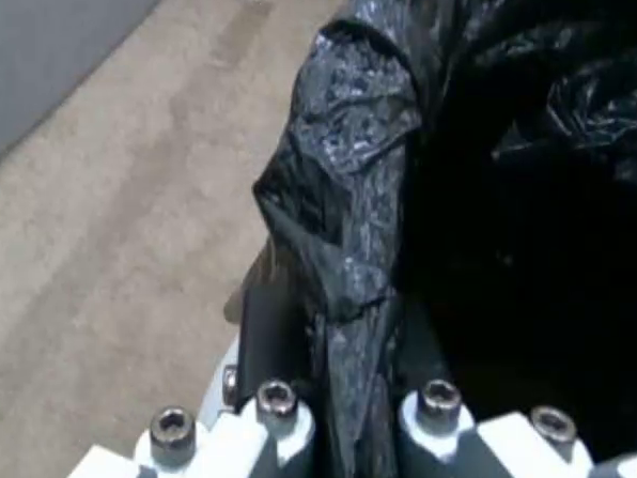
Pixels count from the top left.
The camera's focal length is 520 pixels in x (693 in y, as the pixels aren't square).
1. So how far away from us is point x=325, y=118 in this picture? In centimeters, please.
Maybe 11.4 centimeters.
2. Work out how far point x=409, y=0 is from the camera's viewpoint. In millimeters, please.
Looks like 126 millimeters.
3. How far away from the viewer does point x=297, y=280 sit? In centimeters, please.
Point x=297, y=280 sits about 11.0 centimeters away.
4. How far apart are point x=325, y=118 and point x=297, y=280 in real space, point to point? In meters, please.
0.027 meters or so.
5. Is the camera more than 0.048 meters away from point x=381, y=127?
Yes.
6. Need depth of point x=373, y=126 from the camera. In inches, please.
4.4 inches, roughly.
